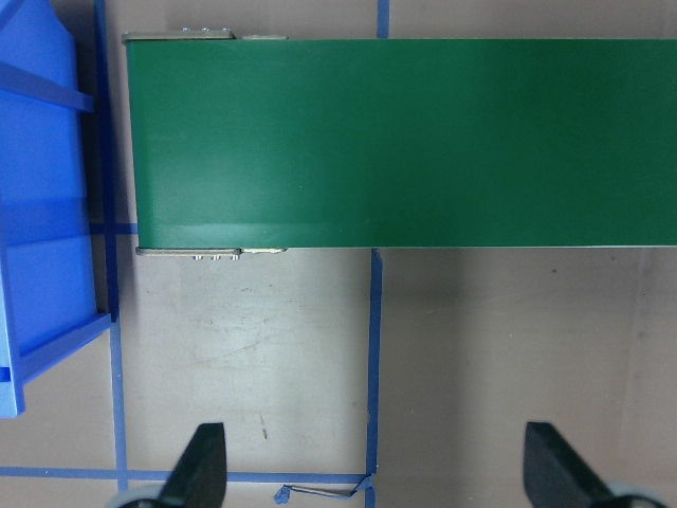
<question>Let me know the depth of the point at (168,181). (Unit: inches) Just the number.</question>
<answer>14.4</answer>
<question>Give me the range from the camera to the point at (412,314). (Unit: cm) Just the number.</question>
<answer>44.8</answer>
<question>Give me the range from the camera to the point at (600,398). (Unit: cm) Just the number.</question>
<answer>45.9</answer>
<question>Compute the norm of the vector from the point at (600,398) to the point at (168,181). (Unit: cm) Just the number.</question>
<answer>42.7</answer>
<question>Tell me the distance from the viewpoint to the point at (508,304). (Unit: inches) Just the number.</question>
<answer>17.6</answer>
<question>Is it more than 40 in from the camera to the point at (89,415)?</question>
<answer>No.</answer>
